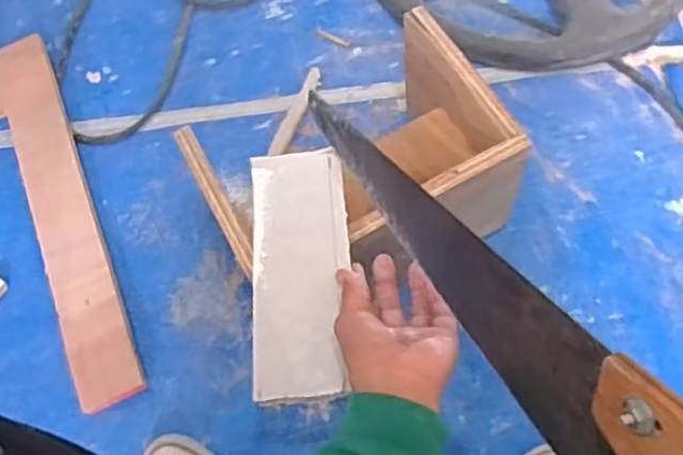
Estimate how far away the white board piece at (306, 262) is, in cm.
67.2
